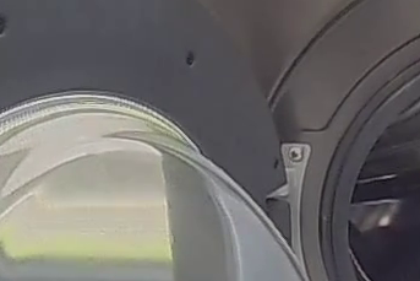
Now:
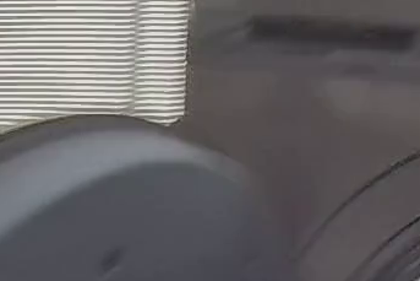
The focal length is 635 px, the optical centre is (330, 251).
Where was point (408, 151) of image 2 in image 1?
out of view
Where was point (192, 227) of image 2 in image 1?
[105, 13]
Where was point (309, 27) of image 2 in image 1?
out of view
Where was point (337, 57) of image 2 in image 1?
out of view
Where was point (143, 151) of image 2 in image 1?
out of view
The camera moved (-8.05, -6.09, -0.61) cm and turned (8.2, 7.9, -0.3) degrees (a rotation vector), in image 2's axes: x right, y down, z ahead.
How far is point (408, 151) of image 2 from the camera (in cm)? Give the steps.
Same point in image 1: out of view, so can't triangulate
Depth by eye ≈ 46.8 cm
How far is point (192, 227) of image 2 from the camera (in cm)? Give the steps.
Same point in image 1: (105, 13)
Lens distortion: too large to triangulate
Depth by eye ≈ 27.5 cm
